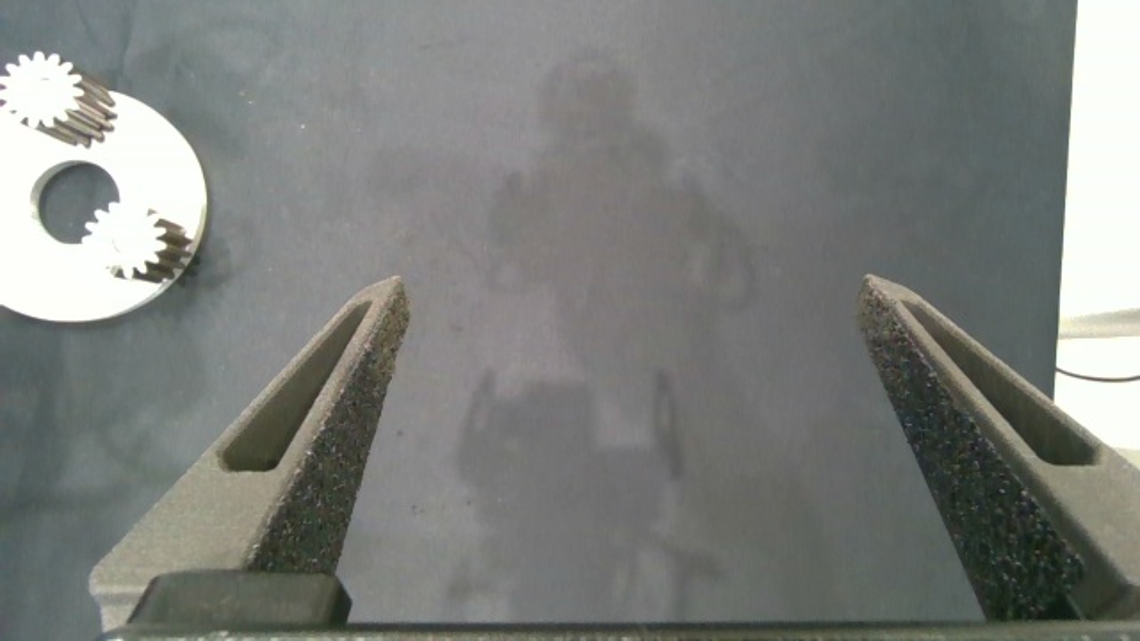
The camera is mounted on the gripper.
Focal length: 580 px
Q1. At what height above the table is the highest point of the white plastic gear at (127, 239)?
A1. Approximately 3.3 centimeters

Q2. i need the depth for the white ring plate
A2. Approximately 33.8 centimeters

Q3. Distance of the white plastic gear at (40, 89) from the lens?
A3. Approximately 30.7 centimeters

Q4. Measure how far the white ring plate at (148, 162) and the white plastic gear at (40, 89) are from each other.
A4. Approximately 5.4 centimeters

